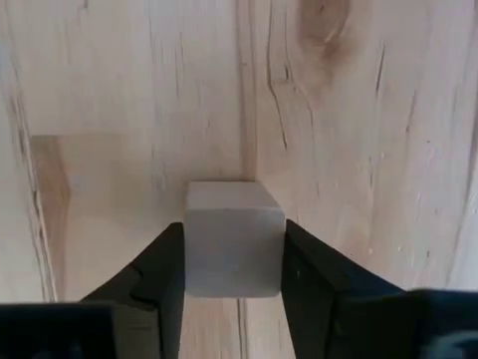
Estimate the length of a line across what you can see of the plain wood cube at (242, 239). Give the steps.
True size ~ 2.9 cm
Endpoints: (185, 239), (283, 239)
Size in the image = 283 - 185 = 98 px
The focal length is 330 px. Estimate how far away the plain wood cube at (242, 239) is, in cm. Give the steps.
Distance = focal length * true size / size in the image = 330 * 2.9 / 98 = 9.8 cm
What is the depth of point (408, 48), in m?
0.110
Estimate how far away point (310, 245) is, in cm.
8.6
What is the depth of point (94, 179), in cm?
13.0
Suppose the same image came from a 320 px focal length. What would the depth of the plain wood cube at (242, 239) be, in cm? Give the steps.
Distance = focal length * true size / size in the image = 320 * 2.9 / 98 = 9.5 cm
